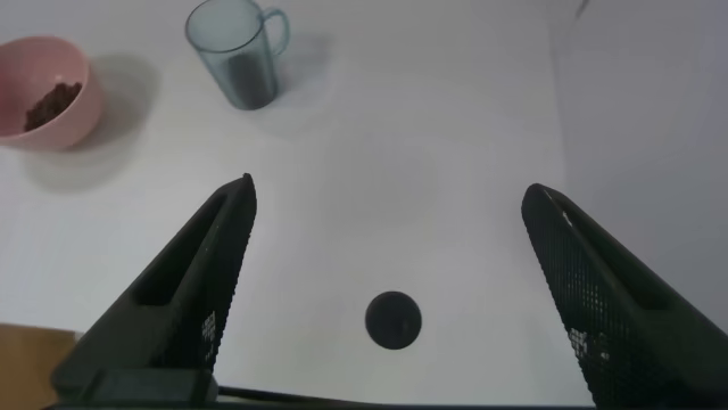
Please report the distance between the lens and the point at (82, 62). about 448 mm
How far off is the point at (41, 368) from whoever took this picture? about 365 mm
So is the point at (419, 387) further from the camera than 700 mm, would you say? no
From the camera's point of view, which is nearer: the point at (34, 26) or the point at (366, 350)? the point at (366, 350)
